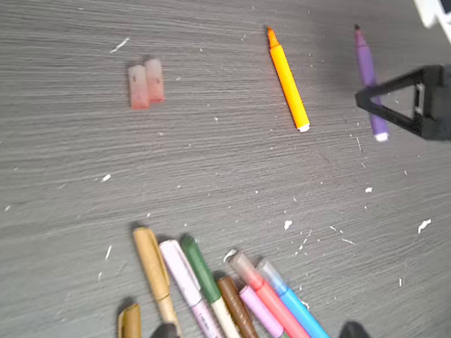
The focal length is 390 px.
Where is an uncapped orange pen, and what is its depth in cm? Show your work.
Location: (287, 81)
Endpoints: (266, 26), (305, 131)
Span in the image = sqrt((305 - 266)^2 + (131 - 26)^2) = 112 px
Actual span ≈ 12.5 cm
Depth = focal length * actual span / span in the image = 390 * 12.5 / 112 = 43.5 cm
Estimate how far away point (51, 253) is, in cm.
29.9
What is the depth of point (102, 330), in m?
0.305
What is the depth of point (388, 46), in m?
0.590
